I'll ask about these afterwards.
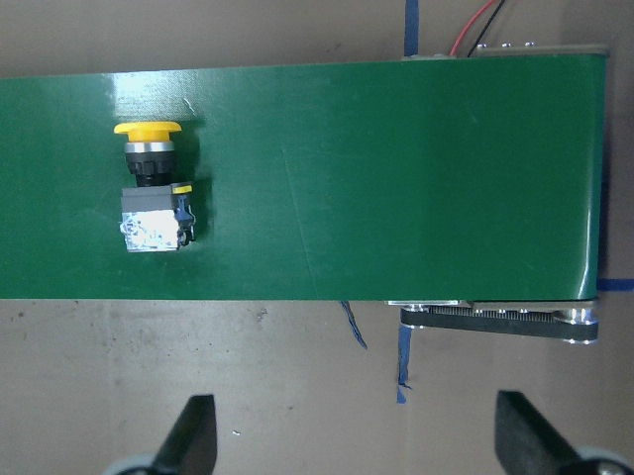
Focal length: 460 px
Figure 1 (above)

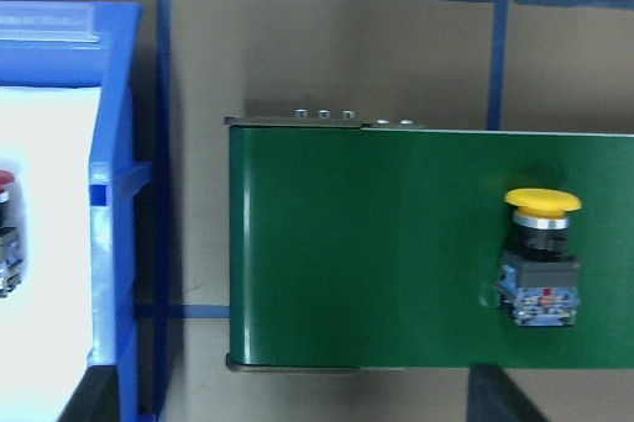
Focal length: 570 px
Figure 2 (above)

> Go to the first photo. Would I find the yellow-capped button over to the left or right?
left
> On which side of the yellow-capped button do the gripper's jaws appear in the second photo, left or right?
left
